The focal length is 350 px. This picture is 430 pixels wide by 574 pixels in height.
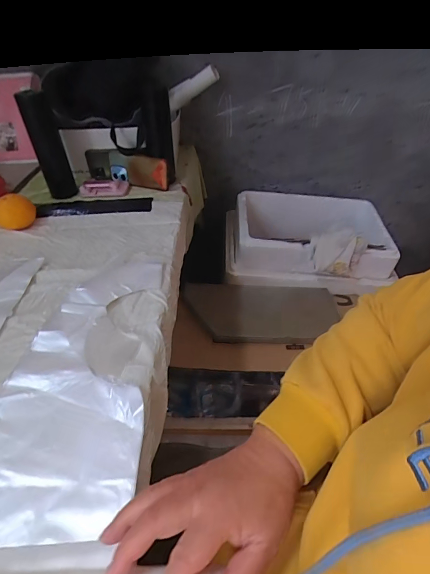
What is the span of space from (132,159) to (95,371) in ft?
1.669

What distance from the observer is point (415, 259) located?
1255 mm

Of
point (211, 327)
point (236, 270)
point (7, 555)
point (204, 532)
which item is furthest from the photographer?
point (236, 270)

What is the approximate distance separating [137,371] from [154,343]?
0.162 ft

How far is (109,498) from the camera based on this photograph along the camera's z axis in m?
0.340

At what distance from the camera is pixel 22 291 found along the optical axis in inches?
22.46

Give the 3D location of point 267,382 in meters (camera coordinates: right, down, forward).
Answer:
(0.125, 0.227, 0.840)

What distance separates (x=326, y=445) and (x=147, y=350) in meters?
0.256

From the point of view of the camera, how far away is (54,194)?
2.602 feet

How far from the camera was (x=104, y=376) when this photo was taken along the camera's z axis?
0.447m

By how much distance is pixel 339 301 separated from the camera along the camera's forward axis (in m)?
0.902

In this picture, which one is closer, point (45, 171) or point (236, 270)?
point (45, 171)

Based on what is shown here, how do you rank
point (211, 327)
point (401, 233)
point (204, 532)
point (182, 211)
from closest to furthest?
1. point (204, 532)
2. point (182, 211)
3. point (211, 327)
4. point (401, 233)

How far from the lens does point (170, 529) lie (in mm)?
272

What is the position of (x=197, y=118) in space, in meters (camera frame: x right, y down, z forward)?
(-0.040, -0.380, 0.792)

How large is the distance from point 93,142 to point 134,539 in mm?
755

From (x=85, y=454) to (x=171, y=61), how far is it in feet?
2.351

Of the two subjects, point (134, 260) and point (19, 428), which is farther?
point (134, 260)

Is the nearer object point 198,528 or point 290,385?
point 198,528

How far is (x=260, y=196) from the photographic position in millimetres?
1046

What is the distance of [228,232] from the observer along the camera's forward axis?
0.993m

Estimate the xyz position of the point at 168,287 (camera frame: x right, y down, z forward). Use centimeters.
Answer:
(-7.6, 0.0, 56.9)

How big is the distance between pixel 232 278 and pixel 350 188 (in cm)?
46.4
